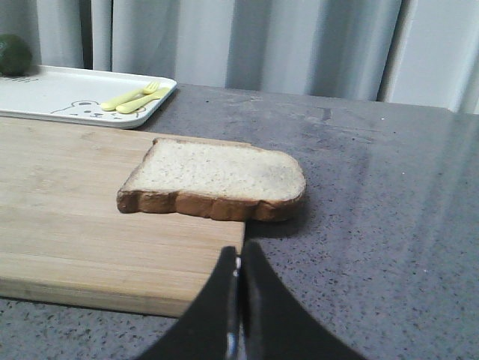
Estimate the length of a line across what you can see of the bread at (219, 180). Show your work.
Actual size ≈ 13.6 cm
Endpoints: (131, 173), (305, 187)
Apparent size = √((305 - 131)² + (187 - 173)²) = 175 px
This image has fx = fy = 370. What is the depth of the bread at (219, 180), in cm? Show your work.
Distance = focal length × actual size / apparent size = 370 × 13.6 / 175 = 28.8 cm
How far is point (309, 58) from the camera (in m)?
0.716
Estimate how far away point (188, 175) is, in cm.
29.1
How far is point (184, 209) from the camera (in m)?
0.269
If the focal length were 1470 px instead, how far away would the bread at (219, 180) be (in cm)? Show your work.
Distance = focal length × actual size / apparent size = 1470 × 13.6 / 175 = 114.2 cm
